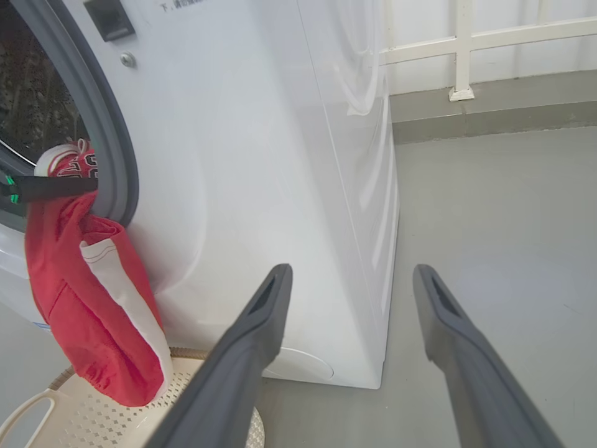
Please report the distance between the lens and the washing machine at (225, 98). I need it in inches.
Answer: 6.2 inches
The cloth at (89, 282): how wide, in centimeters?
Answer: 10.9 centimeters
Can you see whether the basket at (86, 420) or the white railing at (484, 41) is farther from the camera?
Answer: the white railing
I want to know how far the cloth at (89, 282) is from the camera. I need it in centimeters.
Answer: 26.9 centimeters
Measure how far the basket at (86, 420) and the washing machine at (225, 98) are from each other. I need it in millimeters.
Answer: 495 millimeters
